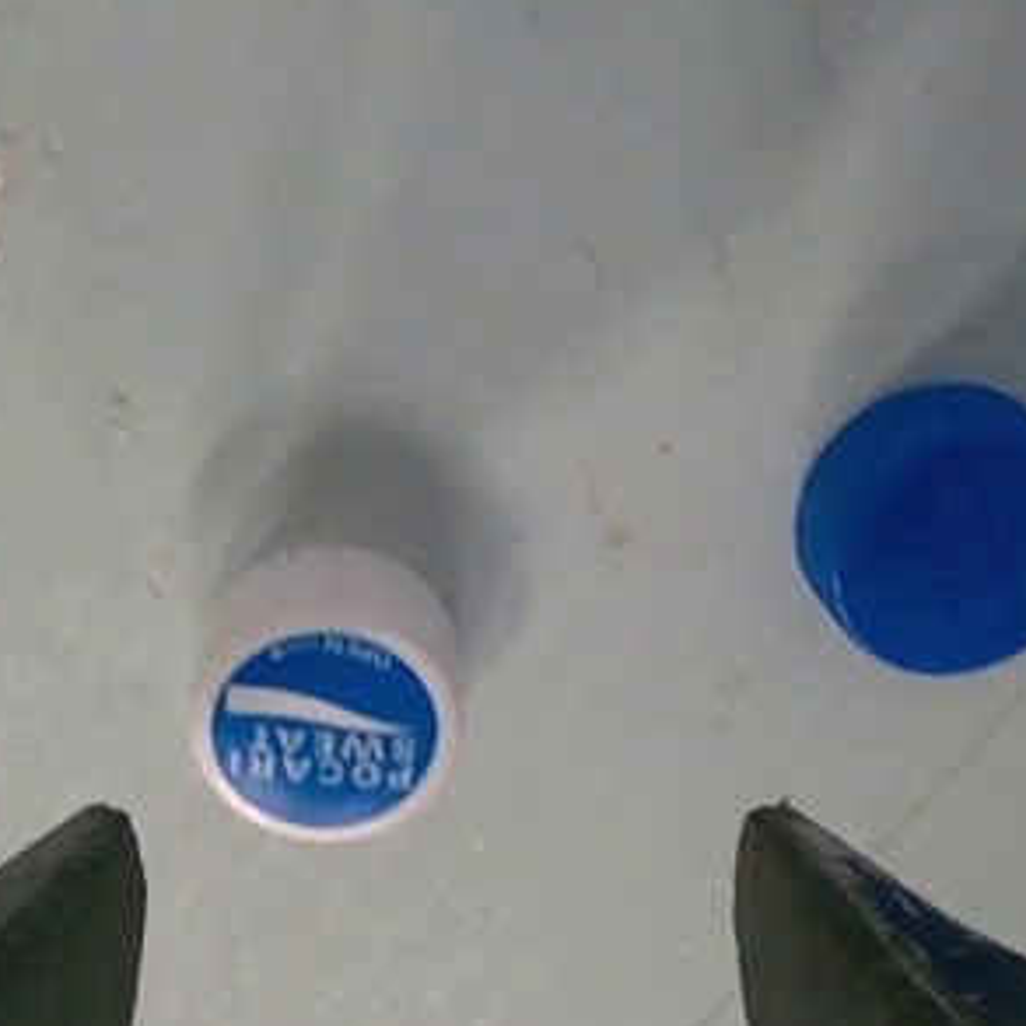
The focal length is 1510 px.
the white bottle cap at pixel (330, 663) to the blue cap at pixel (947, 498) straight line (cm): 6.7
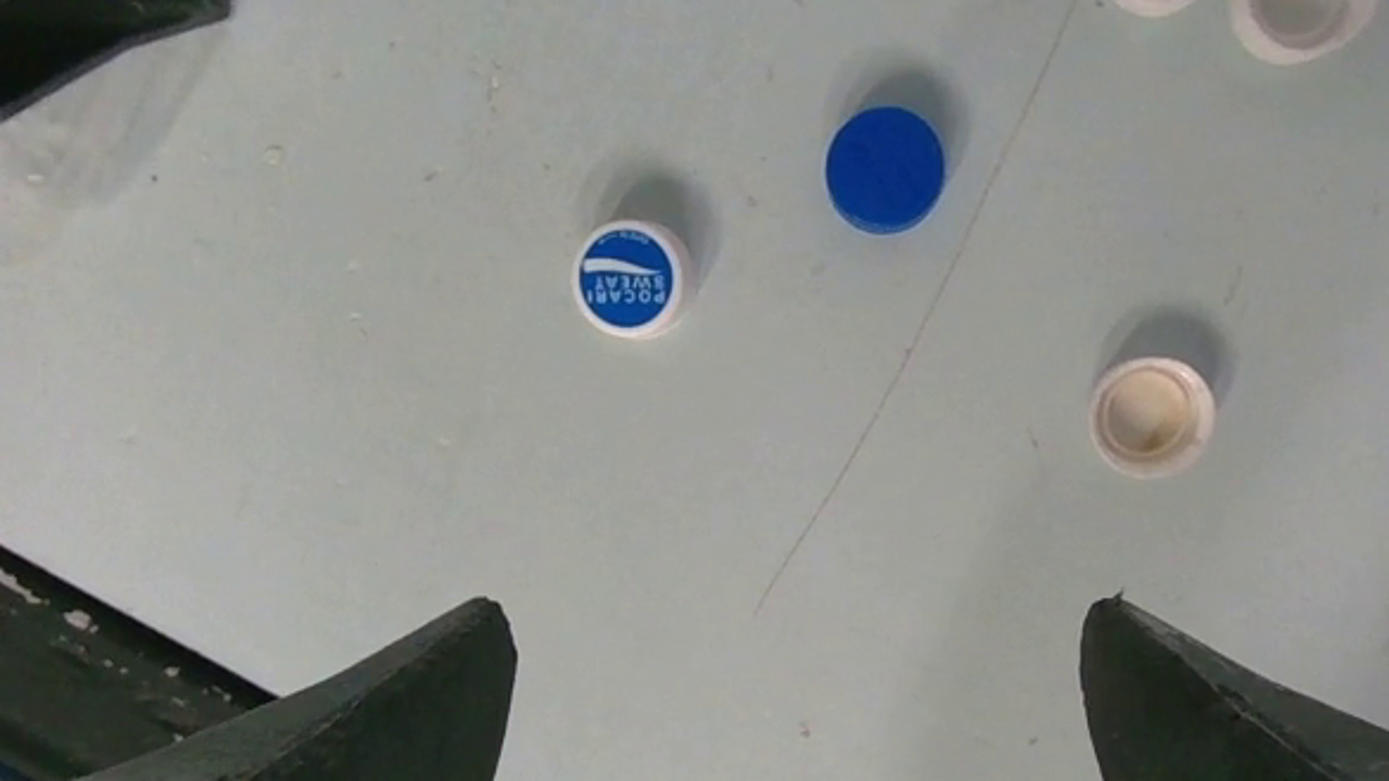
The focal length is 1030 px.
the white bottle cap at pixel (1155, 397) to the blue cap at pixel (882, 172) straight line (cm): 9.1
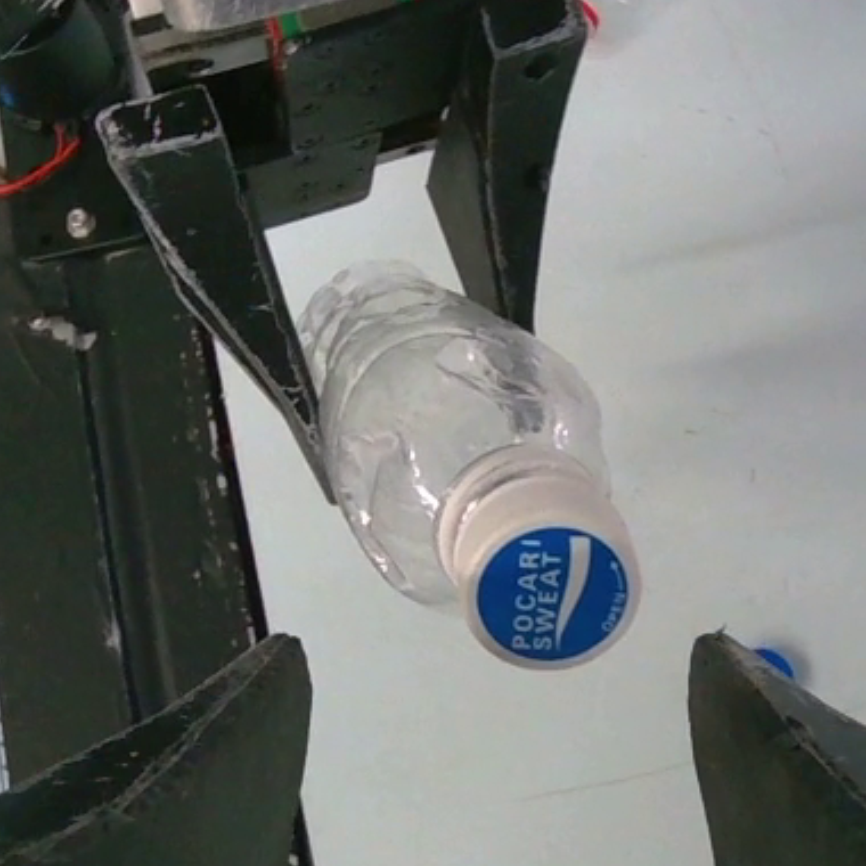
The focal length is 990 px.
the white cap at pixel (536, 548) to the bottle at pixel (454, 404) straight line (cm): 5.6
